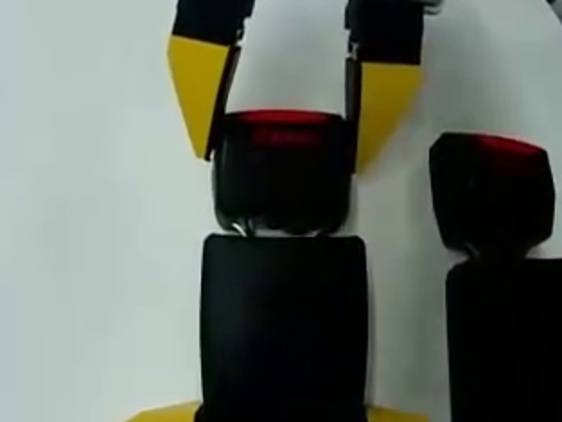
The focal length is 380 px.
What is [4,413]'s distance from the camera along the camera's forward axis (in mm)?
114

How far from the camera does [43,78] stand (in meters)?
0.18

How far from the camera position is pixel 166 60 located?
0.18 metres

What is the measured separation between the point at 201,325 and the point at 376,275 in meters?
0.07

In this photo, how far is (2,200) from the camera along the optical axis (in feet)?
0.50

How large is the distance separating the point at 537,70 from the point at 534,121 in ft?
0.17

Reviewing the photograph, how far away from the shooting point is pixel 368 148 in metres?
0.14

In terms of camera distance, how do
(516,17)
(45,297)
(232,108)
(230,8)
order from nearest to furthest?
(230,8) → (45,297) → (232,108) → (516,17)

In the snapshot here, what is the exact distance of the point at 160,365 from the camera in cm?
12.7

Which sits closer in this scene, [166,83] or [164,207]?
[164,207]

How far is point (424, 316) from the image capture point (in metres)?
0.14

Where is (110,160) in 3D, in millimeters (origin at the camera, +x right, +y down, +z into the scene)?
(-78, -23, 161)

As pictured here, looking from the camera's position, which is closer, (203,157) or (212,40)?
(212,40)

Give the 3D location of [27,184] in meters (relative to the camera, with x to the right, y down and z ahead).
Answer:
(-0.123, -0.014, 0.156)

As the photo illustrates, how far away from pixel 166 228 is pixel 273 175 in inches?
1.96

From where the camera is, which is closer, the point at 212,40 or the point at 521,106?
the point at 212,40

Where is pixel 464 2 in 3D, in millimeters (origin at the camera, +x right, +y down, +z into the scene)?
(129, -148, 217)

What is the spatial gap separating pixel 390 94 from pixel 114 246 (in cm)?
12.3

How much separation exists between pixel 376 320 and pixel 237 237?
0.06 metres

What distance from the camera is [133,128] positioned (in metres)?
0.17

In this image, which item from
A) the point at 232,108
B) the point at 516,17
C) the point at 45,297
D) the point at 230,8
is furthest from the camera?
the point at 516,17

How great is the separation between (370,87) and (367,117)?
12mm

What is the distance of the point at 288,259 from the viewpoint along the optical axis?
10.9 cm
